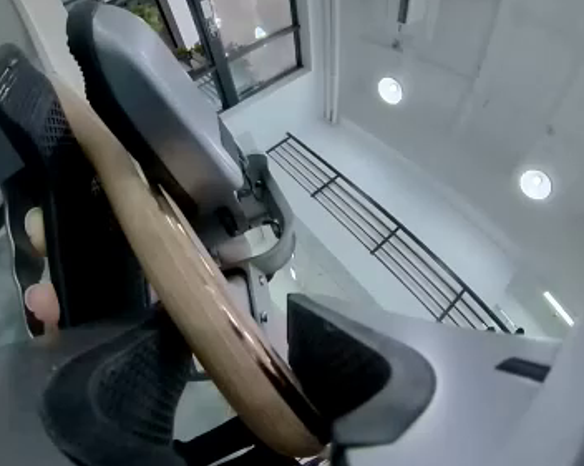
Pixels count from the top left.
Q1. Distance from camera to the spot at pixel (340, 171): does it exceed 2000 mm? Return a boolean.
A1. true

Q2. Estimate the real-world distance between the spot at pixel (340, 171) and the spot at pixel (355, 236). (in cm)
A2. Straight-line distance, the spot at pixel (340, 171) to the spot at pixel (355, 236): 110.7 cm.

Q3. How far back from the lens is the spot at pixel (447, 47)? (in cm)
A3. The z-distance from the camera to the spot at pixel (447, 47) is 236.6 cm.

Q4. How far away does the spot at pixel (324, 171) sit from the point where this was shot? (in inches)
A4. The spot at pixel (324, 171) is at a depth of 158.8 in.

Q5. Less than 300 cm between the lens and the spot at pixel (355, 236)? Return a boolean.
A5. false

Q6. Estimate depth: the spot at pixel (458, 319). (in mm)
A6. From where the picture was taken, the spot at pixel (458, 319) is about 2992 mm away.

